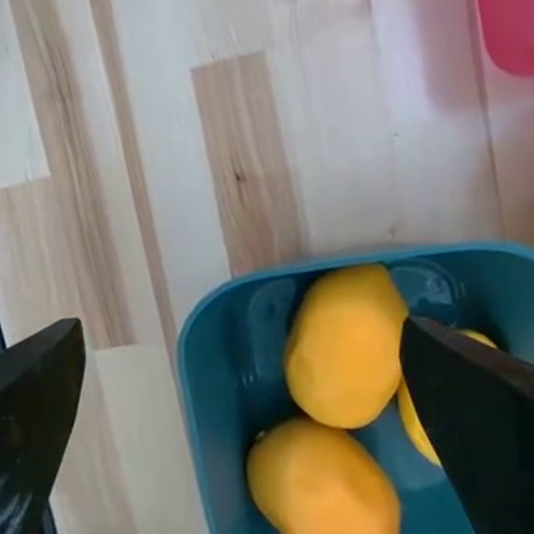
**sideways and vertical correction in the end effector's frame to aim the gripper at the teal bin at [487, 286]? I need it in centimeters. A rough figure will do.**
right 12 and down 3

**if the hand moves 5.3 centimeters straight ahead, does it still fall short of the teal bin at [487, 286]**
Yes

